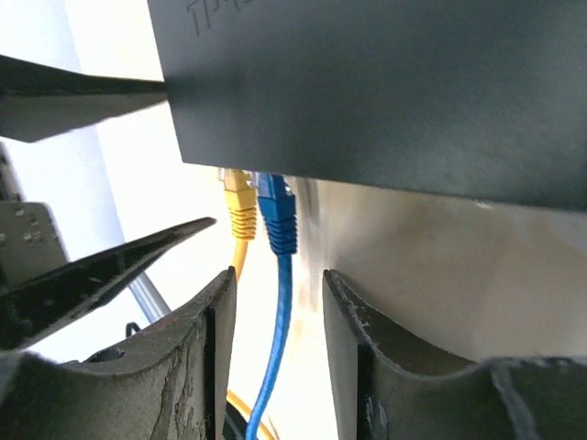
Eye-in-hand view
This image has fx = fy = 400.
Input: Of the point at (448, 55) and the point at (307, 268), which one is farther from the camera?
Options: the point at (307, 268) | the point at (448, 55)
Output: the point at (307, 268)
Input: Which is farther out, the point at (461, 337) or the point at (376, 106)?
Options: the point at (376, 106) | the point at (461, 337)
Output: the point at (461, 337)
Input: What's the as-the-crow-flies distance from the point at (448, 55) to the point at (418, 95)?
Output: 0.008 meters
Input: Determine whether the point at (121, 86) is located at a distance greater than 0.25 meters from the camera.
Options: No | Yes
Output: No
